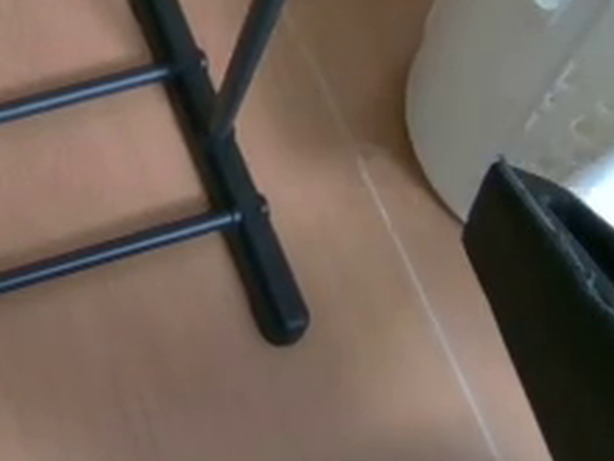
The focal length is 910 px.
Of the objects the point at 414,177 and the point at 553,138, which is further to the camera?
the point at 414,177

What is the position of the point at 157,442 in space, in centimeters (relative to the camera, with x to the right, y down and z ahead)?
(-12.8, 18.2, 78.3)

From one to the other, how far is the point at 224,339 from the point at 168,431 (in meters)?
0.10

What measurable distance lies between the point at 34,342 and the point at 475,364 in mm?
397

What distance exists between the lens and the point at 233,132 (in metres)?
0.88

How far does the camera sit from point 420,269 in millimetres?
909

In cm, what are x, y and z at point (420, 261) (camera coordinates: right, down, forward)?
(9.9, 2.8, 91.2)

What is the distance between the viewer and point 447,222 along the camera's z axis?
3.066ft

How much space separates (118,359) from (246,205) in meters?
0.18

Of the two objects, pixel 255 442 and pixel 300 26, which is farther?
pixel 300 26

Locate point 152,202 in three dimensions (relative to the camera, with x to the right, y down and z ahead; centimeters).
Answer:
(-14.6, -2.8, 86.3)

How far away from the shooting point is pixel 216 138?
860 mm

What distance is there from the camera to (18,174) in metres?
0.84

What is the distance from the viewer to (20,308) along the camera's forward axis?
2.602 ft

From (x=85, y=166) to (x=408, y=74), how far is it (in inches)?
13.67

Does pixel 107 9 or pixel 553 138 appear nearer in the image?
pixel 553 138

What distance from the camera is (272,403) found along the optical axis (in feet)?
2.70

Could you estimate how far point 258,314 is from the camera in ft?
2.77

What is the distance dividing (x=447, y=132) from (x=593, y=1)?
0.25 meters

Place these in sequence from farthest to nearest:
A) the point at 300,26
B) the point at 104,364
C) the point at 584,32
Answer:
the point at 300,26 → the point at 104,364 → the point at 584,32

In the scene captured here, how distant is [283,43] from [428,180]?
0.656 feet

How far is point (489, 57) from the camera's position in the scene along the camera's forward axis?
0.75 metres

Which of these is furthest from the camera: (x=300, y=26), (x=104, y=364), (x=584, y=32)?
(x=300, y=26)
